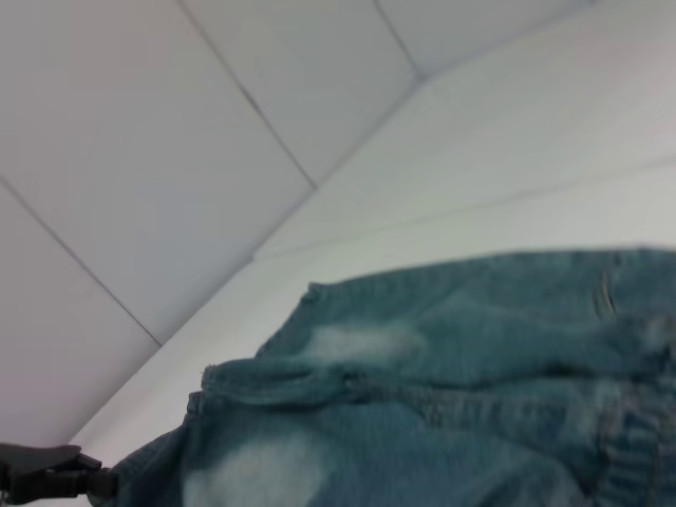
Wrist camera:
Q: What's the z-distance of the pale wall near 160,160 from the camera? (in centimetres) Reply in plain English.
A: The range from the camera to the pale wall near 160,160 is 101.1 centimetres.
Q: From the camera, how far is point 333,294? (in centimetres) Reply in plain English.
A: Measured from the camera, point 333,294 is 69.2 centimetres away.
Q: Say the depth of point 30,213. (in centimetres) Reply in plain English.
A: Looking through the camera, point 30,213 is about 90.3 centimetres away.
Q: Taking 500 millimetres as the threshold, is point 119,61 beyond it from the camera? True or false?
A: True
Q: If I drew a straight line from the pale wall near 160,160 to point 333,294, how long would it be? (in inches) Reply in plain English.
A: Measured point to point, the pale wall near 160,160 and point 333,294 are 18.3 inches apart.
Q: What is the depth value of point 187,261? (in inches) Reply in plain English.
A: Along the camera's viewing axis, point 187,261 is 40.4 inches out.
